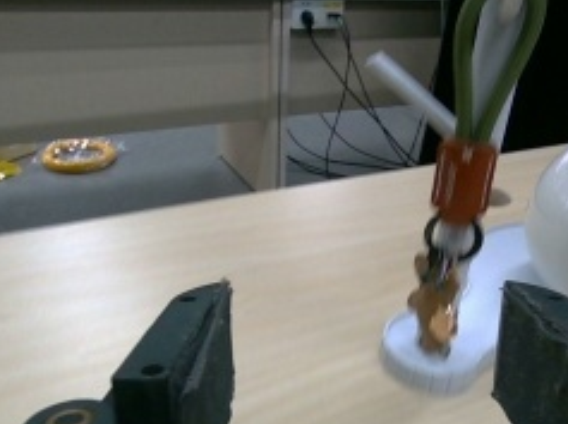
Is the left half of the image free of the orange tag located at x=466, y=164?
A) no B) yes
B) yes

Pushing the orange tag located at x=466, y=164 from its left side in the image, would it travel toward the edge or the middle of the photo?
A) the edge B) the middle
A) the edge

